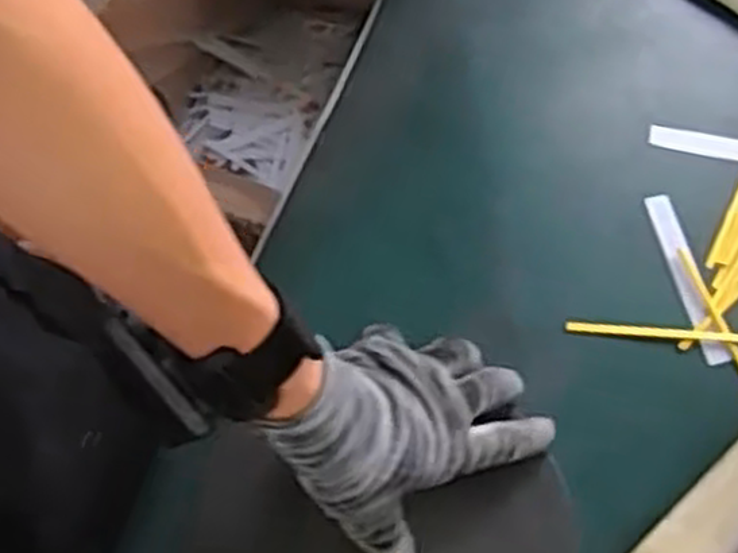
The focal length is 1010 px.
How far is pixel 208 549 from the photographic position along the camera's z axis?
53.2cm

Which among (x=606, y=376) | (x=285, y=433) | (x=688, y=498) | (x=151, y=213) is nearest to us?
(x=151, y=213)

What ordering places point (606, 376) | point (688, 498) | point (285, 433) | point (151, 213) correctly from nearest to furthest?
point (151, 213) < point (285, 433) < point (688, 498) < point (606, 376)

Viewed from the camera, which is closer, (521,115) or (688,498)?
(688,498)

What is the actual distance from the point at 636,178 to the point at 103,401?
0.35m

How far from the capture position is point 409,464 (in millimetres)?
464

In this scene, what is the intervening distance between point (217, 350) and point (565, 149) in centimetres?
29.9

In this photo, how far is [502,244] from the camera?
1.958ft

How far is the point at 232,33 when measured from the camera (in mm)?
1254

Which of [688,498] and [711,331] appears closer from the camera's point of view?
[688,498]

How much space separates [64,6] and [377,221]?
308 millimetres

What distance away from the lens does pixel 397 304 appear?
583mm

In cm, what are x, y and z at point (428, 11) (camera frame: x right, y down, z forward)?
(3.9, -17.3, 65.1)

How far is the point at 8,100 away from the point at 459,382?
27.1 centimetres

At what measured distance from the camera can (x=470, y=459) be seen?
0.50 meters

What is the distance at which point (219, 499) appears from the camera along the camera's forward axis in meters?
0.54

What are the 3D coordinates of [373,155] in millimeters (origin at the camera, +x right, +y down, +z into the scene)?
(3, -74, 617)

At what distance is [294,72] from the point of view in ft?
4.13

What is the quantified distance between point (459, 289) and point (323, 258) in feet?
0.27

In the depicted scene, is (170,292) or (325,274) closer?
(170,292)

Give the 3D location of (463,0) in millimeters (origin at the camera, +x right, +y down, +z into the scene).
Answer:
(62, -182, 653)

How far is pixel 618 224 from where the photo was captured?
1.958ft

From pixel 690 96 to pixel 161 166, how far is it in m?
0.40
